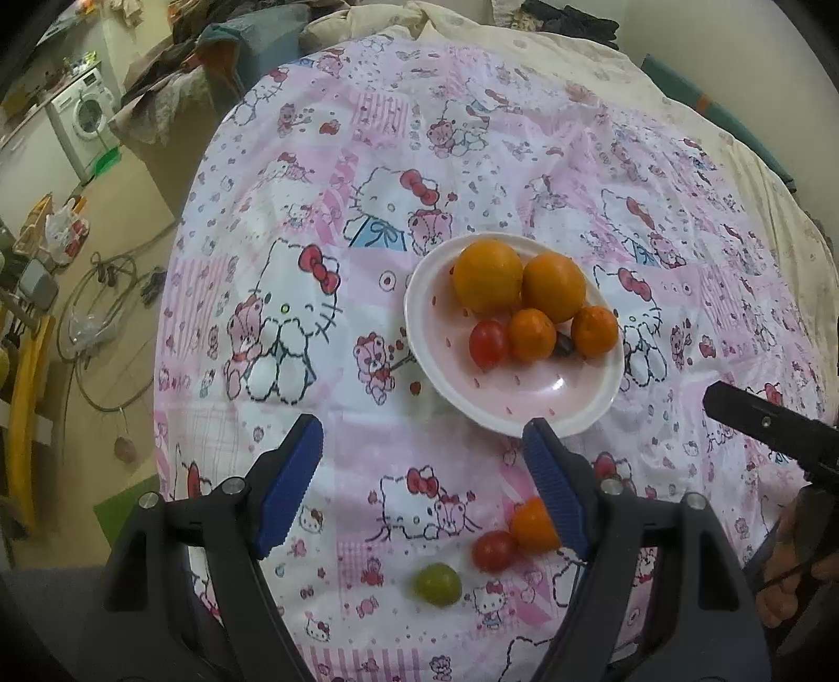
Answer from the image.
(1) If the gripper picked up the green fruit seen at (438,586), would it bring it closer to the camera or farther from the camera to place it at the red tomato seen at (487,339)?
Options: closer | farther
Solution: farther
(2) Toward the green fruit seen at (438,586), how far does the pink patterned cloth seen at (365,152) need to go in each camera direction: left/right, up/down, forward/back?
Options: 8.0 cm to the left; 38.1 cm down; 19.9 cm back | 8.0 cm to the right; 38.1 cm up; 19.9 cm back | 8.0 cm to the left; 38.1 cm up; 19.9 cm back | 8.0 cm to the right; 38.1 cm down; 19.9 cm back
Solution: 8.0 cm to the right; 38.1 cm down; 19.9 cm back
(3) Which way in the image, up or down, should the robot move the pink patterned cloth seen at (365,152) to put it at the red tomato seen at (487,339)?
Options: up | down
Solution: down
(4) Looking at this image, is the red tomato seen at (487,339) narrow enough for a gripper whose fingers open to 7 cm?
Options: Yes | No
Solution: Yes
